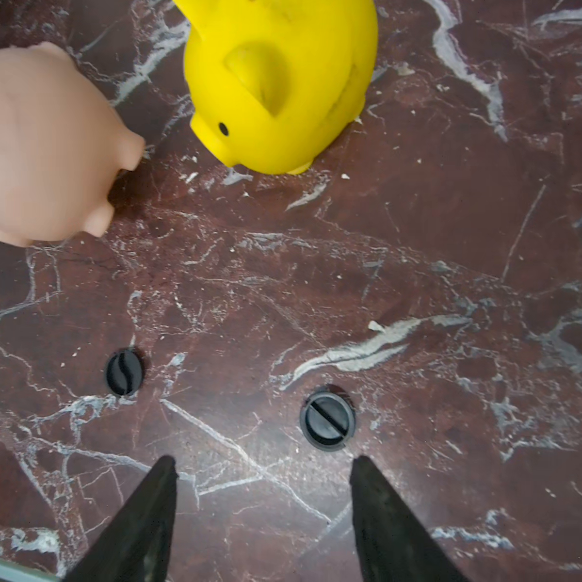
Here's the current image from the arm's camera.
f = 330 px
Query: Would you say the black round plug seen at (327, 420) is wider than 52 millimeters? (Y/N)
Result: N.
